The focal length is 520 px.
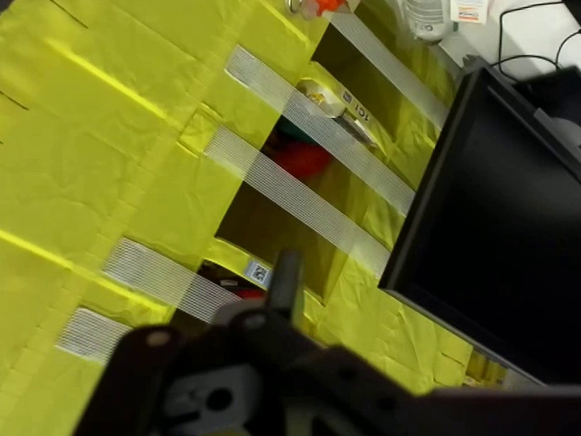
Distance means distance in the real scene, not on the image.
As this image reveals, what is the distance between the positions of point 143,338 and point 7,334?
0.57 metres

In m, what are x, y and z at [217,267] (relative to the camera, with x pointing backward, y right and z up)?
(-0.754, -0.101, -0.070)

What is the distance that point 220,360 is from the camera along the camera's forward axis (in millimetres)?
112

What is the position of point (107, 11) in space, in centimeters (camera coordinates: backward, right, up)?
(-66.6, -22.1, 25.2)

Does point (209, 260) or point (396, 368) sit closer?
point (209, 260)

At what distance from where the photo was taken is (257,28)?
0.76 m

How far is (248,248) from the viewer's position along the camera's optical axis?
2.592 ft

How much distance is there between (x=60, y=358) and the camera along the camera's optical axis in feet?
2.04

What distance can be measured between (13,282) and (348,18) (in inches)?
23.31

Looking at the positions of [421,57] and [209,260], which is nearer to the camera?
[209,260]

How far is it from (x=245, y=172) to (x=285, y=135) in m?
0.12

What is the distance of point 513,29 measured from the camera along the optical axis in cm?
84.5

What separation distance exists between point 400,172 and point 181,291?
1.436 ft

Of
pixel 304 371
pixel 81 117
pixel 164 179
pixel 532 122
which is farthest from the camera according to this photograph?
pixel 532 122

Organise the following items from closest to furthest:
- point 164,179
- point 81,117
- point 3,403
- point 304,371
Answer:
point 304,371
point 3,403
point 81,117
point 164,179

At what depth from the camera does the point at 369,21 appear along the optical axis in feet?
2.94

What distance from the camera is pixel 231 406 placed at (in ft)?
0.38

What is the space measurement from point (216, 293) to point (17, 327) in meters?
0.23

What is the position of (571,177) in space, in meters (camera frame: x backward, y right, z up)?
(-0.843, 0.479, 0.070)

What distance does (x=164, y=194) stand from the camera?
27.25 inches

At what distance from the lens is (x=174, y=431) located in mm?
109

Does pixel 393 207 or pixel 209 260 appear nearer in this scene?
pixel 209 260

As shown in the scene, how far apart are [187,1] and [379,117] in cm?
36.8
